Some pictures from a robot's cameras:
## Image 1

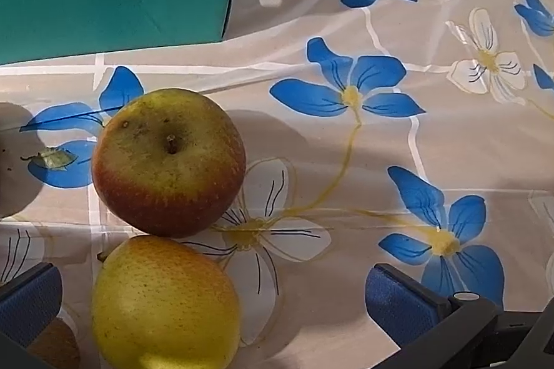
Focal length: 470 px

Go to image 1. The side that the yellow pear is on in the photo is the left.
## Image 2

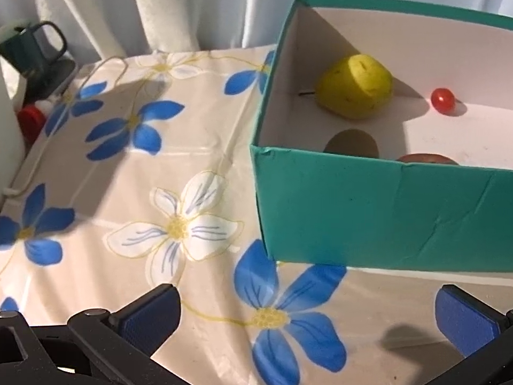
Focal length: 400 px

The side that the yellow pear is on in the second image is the right.
